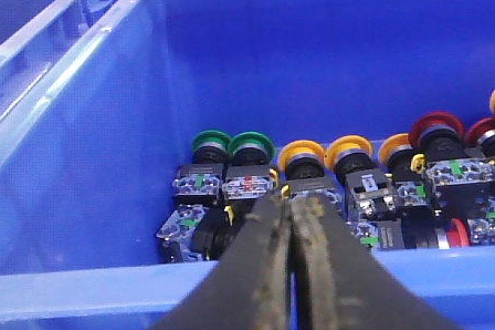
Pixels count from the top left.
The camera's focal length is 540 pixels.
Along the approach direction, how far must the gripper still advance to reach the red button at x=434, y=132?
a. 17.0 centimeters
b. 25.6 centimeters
b

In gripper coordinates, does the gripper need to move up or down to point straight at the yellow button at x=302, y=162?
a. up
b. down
b

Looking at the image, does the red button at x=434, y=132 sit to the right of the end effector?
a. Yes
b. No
a

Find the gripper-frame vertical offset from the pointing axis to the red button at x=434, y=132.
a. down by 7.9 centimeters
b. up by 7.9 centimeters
a

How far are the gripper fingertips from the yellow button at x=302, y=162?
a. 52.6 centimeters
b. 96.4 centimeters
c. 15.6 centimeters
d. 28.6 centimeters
d

